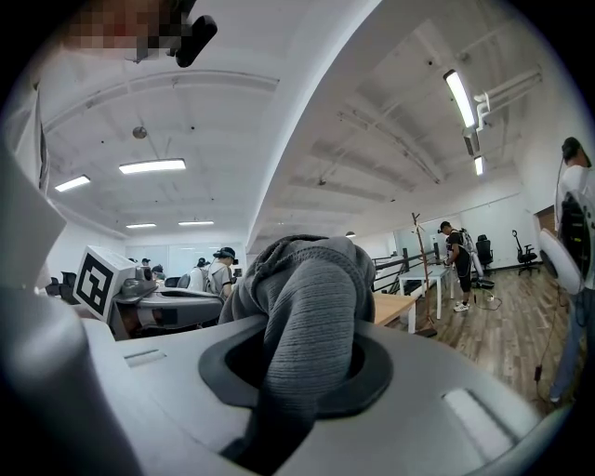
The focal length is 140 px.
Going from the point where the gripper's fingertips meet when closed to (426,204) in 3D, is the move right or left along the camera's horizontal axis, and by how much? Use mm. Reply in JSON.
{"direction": "right", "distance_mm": 5404}

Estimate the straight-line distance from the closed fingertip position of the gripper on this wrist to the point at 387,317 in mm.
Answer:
1175

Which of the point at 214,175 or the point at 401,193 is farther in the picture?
the point at 401,193

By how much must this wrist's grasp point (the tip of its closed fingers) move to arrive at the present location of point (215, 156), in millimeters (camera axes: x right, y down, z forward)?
(-1926, -2054, 2667)

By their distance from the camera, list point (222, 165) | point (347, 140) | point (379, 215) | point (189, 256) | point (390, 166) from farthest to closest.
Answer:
point (379, 215)
point (189, 256)
point (390, 166)
point (222, 165)
point (347, 140)

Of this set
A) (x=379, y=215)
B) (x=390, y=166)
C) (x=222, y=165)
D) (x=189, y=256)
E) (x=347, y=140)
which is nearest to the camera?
(x=347, y=140)

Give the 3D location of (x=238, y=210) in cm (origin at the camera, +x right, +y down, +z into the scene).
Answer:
(-258.0, -134.6, 589.4)

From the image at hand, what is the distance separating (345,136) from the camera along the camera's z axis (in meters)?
2.55

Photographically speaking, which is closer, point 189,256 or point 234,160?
point 234,160

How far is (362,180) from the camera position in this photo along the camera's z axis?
461.8 centimetres

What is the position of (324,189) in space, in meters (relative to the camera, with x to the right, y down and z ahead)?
(1.015, -1.879, 4.880)

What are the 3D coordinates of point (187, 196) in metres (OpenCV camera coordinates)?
(-3.823, -1.553, 4.078)

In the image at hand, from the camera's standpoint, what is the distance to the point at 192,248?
5.63 m

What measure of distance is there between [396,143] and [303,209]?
432.8 centimetres

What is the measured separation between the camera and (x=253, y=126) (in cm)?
222.1

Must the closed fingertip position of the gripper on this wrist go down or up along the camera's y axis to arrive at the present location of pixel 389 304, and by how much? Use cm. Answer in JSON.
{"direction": "down", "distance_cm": 55.8}

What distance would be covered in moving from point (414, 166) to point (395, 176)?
0.75m

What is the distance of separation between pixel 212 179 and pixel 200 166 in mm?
652

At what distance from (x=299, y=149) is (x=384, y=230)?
697.4cm

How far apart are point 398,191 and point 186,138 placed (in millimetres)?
7547

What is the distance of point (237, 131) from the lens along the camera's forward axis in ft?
7.39

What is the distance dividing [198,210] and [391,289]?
847.8cm

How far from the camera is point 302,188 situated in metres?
4.83

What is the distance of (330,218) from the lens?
7.92 m

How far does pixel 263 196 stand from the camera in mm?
1996

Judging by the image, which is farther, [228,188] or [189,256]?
[189,256]

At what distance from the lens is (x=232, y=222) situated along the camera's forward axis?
632.5cm
